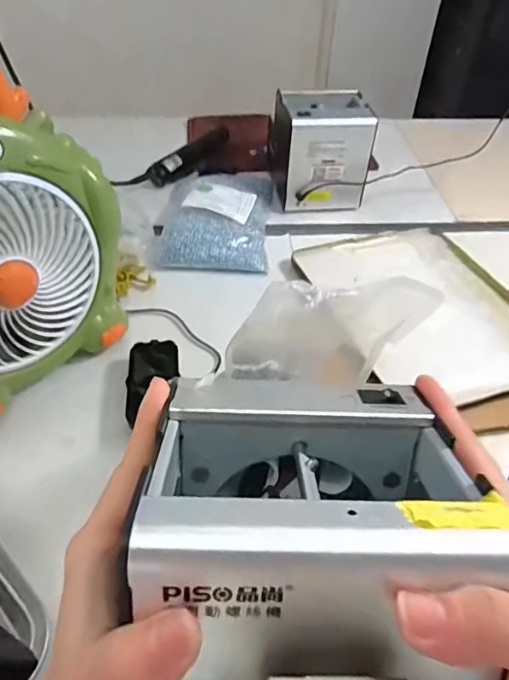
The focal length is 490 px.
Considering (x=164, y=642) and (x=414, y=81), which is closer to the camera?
(x=164, y=642)

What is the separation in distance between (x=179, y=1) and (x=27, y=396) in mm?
604

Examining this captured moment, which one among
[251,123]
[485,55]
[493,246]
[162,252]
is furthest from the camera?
[485,55]

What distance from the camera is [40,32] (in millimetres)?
624

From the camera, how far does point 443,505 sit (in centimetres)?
16.4

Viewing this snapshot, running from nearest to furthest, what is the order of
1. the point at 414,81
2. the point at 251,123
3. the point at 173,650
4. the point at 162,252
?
the point at 173,650
the point at 162,252
the point at 251,123
the point at 414,81

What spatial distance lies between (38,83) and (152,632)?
2.319ft

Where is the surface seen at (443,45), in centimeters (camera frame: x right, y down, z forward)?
(71.3, -110.8, 185.3)

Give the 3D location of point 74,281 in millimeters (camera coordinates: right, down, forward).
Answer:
(-180, -58, 493)

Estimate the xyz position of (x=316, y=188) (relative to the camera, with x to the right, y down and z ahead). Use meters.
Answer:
(0.093, -0.227, 0.740)

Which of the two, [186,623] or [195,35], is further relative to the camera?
[195,35]

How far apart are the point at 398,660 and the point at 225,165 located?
797 millimetres

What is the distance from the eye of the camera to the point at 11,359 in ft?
1.555

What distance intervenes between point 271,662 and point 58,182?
41.0cm

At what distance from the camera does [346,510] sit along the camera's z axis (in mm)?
160

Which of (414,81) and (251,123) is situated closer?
(251,123)

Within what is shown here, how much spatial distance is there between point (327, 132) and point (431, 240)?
21.2cm

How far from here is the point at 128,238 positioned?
2.198ft

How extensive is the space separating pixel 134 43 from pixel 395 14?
150.5 centimetres

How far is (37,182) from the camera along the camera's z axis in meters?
0.423

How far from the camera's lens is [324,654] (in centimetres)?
17.2

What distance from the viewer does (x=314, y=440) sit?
0.230m

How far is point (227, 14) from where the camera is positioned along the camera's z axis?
0.770 meters
